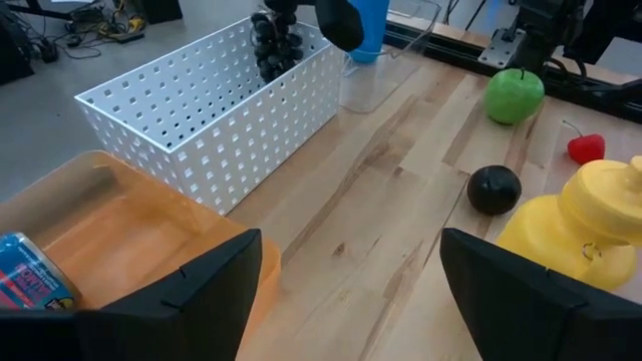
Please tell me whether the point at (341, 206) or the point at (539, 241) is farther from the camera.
The point at (341, 206)
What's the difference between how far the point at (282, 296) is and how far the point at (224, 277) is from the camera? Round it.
0.24 m
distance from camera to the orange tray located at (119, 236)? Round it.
0.35 m
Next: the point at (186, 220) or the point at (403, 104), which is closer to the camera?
The point at (186, 220)
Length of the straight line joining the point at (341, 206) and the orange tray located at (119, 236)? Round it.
0.25 m
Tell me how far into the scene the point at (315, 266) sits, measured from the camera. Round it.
0.34 m
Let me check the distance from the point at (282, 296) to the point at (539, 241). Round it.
0.22 m
